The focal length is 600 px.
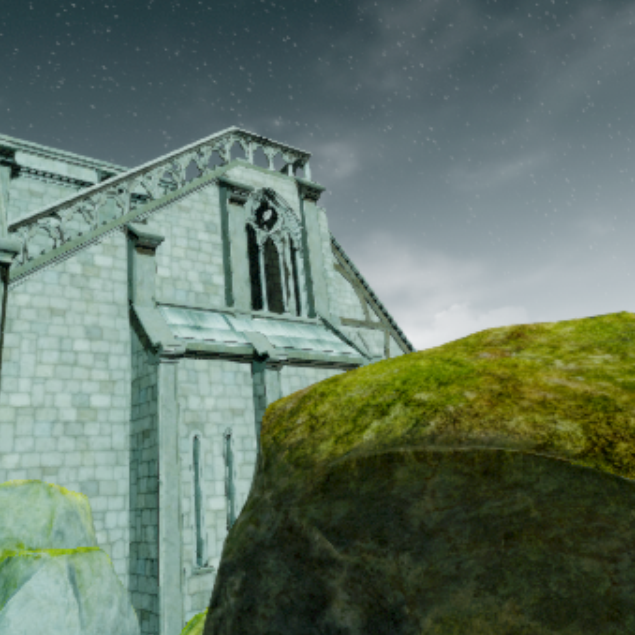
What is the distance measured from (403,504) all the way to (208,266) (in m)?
14.9

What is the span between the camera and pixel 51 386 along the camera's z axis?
1364 cm

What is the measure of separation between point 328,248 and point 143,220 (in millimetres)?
10300

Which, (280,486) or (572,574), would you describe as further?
(280,486)

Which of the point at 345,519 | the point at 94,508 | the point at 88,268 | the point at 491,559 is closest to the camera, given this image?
the point at 491,559

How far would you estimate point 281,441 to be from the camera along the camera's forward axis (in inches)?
170

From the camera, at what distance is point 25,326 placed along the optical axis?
1355cm

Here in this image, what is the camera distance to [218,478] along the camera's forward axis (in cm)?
1486

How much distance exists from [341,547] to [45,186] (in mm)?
17181

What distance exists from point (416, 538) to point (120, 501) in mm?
12485

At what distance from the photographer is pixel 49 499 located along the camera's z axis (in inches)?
372

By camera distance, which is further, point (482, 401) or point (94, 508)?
point (94, 508)

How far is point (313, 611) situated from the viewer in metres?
3.41

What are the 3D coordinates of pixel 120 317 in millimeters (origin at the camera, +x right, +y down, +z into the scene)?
(-5173, -35, 15252)

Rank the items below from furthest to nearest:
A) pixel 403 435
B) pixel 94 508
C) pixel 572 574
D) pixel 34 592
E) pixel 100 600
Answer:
pixel 94 508 > pixel 100 600 > pixel 34 592 > pixel 403 435 > pixel 572 574

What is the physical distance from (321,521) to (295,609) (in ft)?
1.60

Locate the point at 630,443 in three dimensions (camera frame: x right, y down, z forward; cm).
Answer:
(147, 58, 311)

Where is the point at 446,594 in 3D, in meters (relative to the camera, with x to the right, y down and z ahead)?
(0.56, 1.23, 2.93)

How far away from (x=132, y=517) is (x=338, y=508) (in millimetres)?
11867

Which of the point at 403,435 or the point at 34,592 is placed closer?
the point at 403,435

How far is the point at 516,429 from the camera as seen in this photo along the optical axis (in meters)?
3.39

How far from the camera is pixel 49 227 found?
14.4m

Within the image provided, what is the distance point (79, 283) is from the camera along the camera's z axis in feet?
48.3
